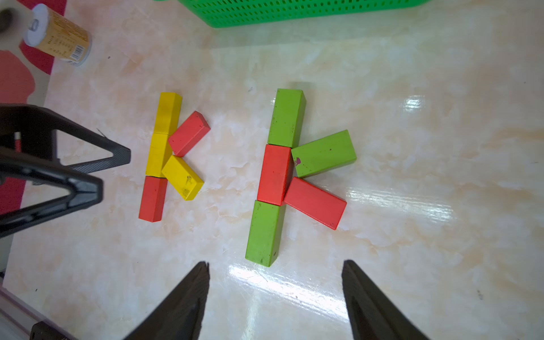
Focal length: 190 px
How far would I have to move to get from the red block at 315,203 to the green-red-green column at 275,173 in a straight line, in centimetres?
Close to 5.0 centimetres.
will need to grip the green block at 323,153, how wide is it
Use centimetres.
Close to 3.0 centimetres.
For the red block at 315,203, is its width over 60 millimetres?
No
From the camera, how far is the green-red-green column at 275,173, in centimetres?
The camera is 20.4 centimetres from the green-red-green column at 275,173.
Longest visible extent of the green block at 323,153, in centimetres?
That's around 5.9 centimetres.
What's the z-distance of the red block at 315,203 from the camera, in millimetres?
Roughly 191 millimetres.
